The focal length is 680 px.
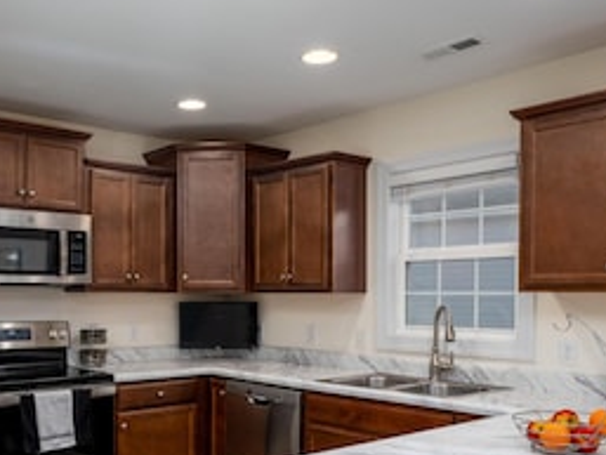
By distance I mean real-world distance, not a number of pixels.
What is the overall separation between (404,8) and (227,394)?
2.35 metres

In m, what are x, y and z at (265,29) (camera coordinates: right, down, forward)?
(-0.18, -0.83, 3.02)

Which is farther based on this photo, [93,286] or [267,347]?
[267,347]

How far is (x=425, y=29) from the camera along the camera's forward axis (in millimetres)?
3095

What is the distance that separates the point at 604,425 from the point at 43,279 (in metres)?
2.94

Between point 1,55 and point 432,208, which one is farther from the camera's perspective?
point 432,208

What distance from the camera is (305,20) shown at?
2.94 m

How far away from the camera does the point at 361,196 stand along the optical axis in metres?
4.28

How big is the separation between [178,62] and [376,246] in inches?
65.3

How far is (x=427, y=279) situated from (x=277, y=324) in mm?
1212

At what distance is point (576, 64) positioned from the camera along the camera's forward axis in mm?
3479

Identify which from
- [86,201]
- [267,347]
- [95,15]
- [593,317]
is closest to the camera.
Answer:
[95,15]

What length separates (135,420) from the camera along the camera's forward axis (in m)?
3.76

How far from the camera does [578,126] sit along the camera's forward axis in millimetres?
3096

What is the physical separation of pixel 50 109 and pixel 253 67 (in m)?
1.41

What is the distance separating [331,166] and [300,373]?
4.09ft

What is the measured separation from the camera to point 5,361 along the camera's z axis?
3.82 metres

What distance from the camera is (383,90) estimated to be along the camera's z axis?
396 centimetres

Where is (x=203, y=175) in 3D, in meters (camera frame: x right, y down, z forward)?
(-0.67, -0.32, 4.47)

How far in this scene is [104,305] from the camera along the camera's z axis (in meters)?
4.38

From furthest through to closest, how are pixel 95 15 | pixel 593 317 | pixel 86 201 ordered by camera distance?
pixel 86 201 > pixel 593 317 > pixel 95 15

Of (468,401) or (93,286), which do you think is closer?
(468,401)

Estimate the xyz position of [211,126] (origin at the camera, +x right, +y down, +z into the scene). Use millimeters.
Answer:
(-642, -665, 4654)
